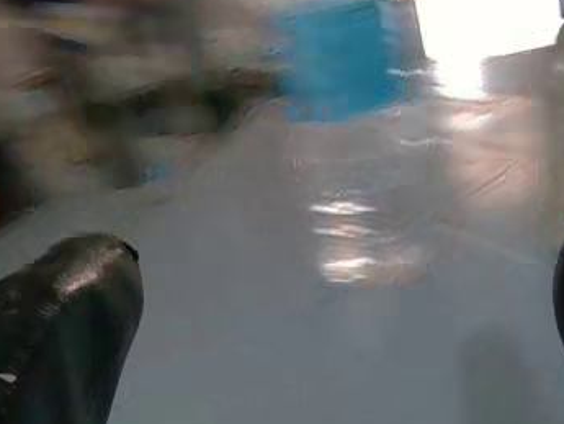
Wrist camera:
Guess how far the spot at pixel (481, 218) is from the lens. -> ~39 cm.
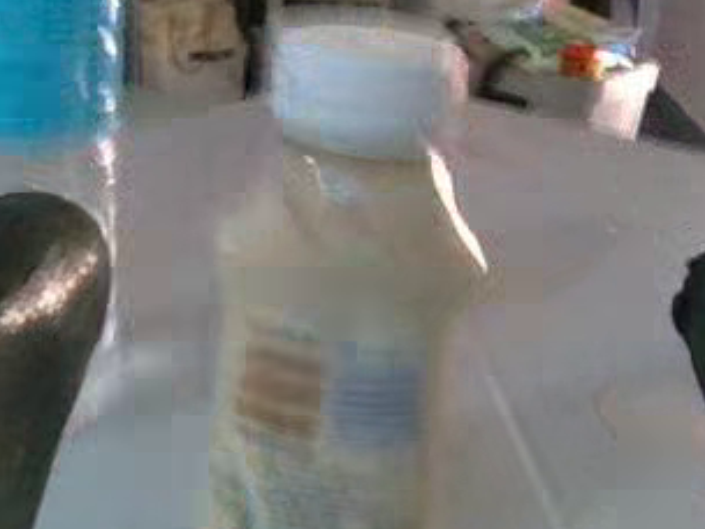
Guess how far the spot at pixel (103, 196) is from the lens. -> ~26 cm.
